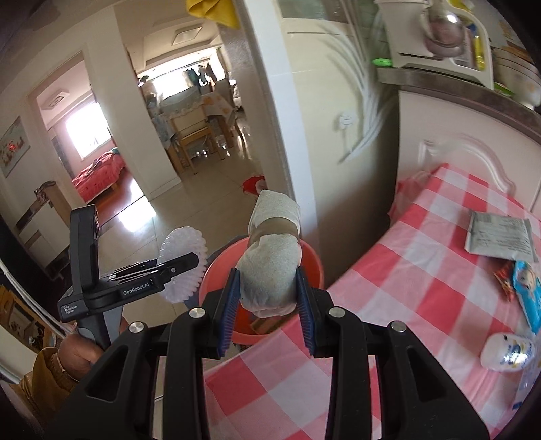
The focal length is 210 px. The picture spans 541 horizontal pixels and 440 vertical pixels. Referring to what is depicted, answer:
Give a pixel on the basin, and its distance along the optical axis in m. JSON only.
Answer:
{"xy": [311, 261], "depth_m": 0.363}

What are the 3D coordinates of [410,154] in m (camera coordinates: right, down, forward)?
(0.364, -0.170, 0.418)

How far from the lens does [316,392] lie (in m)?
0.146

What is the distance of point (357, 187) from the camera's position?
57.1 cm

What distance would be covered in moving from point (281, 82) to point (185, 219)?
57.49 inches

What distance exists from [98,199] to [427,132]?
14.104 ft

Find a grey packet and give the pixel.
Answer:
[500,237]

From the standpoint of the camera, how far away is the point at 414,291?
18.8cm

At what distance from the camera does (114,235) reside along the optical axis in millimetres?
1724

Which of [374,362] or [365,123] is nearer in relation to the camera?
[374,362]

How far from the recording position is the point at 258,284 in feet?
0.365

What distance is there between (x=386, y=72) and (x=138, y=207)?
2432 mm

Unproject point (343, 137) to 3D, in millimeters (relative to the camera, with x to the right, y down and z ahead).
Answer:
(185, -202, 452)

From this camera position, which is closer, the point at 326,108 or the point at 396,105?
the point at 326,108

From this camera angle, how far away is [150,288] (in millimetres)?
163

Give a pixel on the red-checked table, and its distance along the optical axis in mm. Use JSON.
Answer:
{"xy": [423, 305], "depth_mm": 171}

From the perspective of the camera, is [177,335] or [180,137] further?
[180,137]

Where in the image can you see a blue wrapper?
(527, 291)

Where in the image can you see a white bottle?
(507, 352)

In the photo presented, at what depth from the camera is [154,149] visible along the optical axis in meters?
1.816

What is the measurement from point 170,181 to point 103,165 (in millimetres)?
2066

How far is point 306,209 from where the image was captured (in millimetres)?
439
